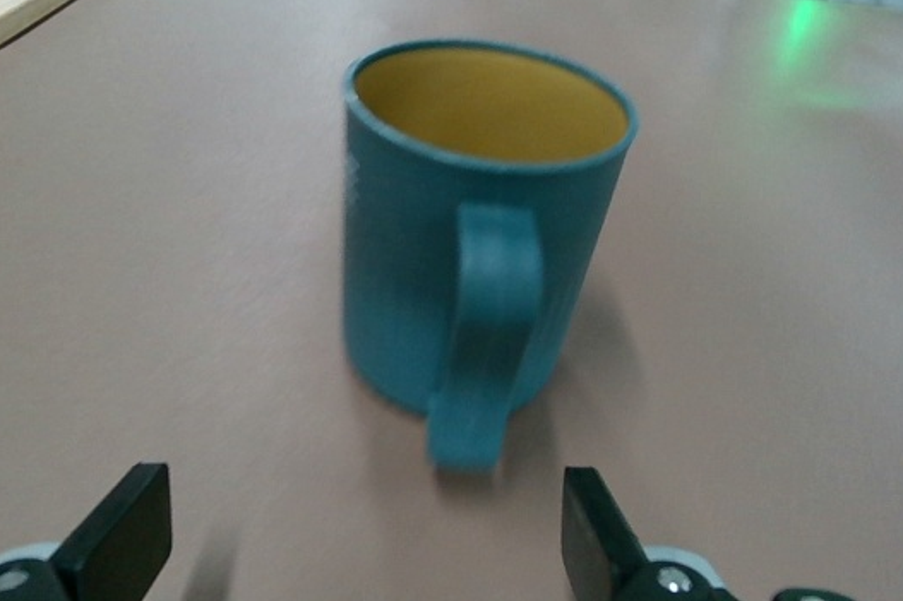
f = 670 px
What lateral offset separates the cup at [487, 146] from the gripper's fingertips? Something like 0.036 metres right.
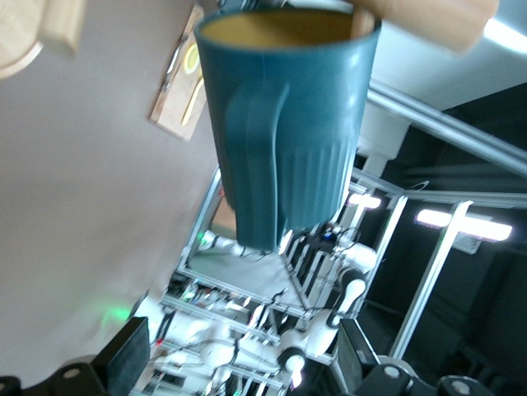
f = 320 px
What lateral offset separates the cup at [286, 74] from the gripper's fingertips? Something like 0.019 metres right.
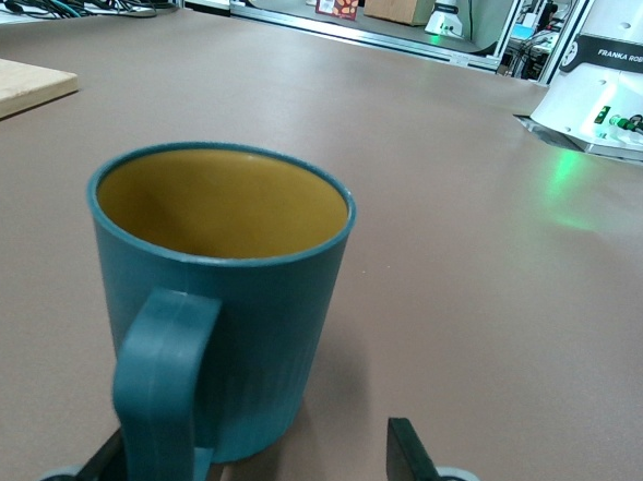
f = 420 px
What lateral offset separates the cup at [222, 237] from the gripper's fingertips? Something like 0.021 metres left.
